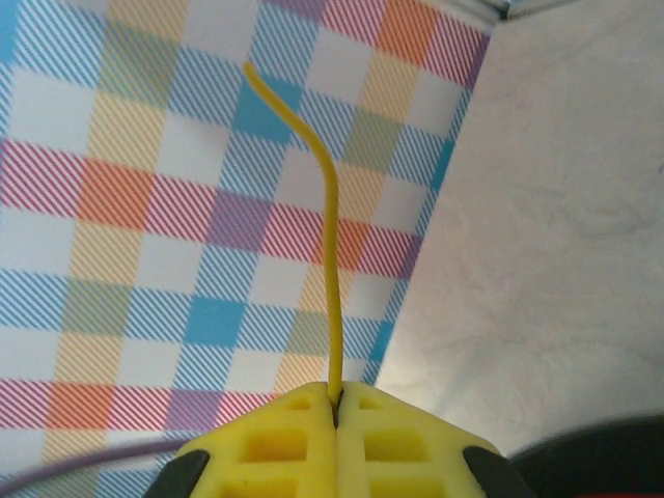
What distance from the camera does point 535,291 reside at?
464mm

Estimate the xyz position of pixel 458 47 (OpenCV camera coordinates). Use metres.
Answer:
(0.211, -0.327, 0.652)

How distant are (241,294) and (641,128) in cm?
55.7

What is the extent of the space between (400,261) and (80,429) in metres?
0.606

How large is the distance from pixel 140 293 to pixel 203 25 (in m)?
0.391

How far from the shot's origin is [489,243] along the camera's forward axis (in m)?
0.543

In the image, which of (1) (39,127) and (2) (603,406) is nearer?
(2) (603,406)

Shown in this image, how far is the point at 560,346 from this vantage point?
0.423 meters

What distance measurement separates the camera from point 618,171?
0.401 m

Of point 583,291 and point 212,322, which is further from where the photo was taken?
point 212,322

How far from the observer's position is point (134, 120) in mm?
544

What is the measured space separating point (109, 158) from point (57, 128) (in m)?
0.068

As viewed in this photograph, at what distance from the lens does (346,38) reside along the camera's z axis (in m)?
0.594

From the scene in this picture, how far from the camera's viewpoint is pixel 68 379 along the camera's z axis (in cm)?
62.6

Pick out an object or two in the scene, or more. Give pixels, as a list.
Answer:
- single yellow cable (332, 269)

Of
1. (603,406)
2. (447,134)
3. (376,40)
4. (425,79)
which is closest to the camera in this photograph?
(603,406)

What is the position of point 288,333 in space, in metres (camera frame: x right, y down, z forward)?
(-0.067, 0.146, 0.720)

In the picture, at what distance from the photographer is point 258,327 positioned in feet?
2.288
